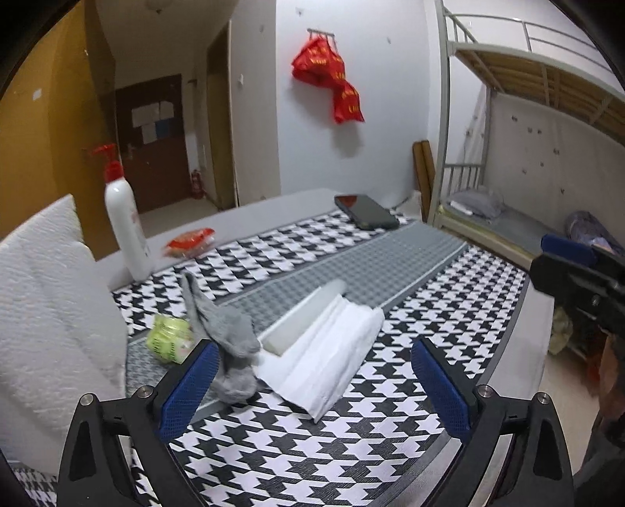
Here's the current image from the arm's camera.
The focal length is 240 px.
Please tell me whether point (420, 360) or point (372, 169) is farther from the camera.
point (372, 169)
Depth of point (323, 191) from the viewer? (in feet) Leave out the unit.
1.9
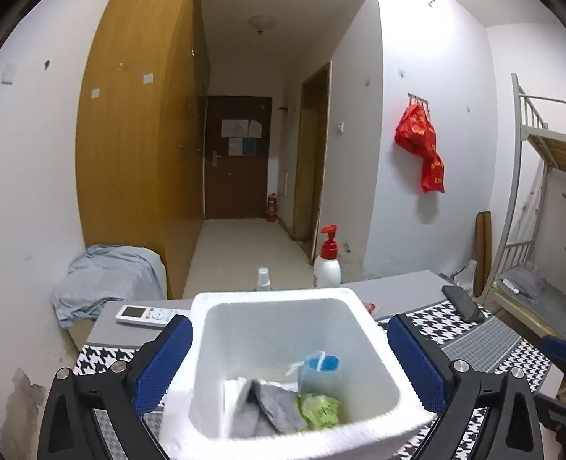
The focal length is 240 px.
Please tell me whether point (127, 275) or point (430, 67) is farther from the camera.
point (430, 67)
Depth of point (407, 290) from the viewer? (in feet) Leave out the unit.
1.8
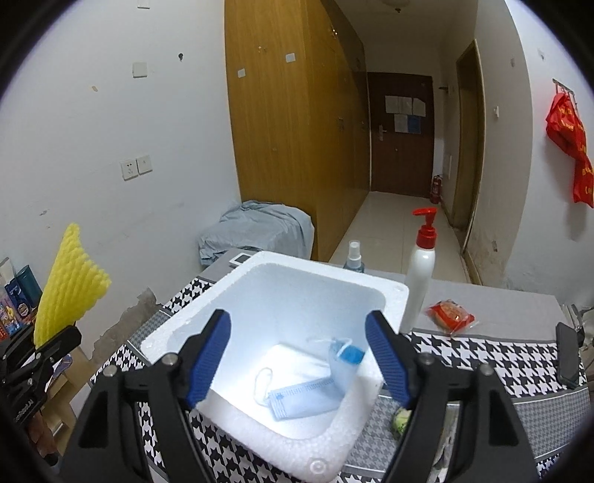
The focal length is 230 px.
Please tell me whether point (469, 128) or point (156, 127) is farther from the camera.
point (469, 128)
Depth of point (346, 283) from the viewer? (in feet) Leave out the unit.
0.7
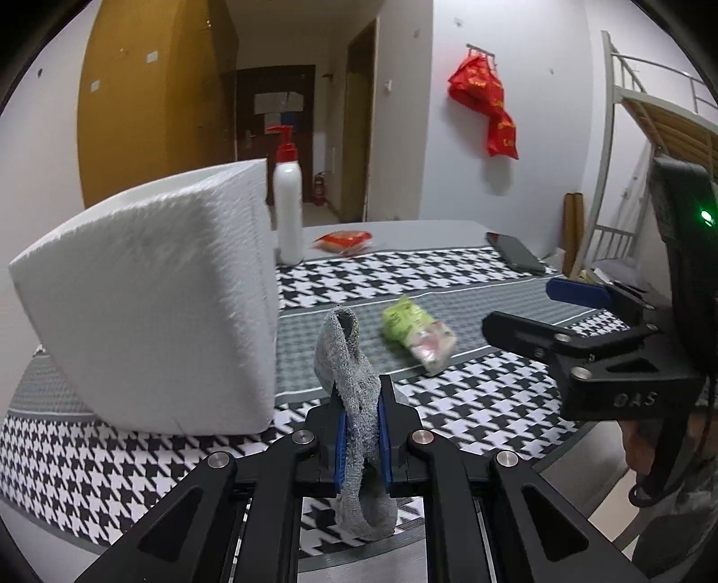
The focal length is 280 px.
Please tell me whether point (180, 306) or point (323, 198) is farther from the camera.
point (323, 198)
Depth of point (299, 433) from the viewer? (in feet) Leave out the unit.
0.3
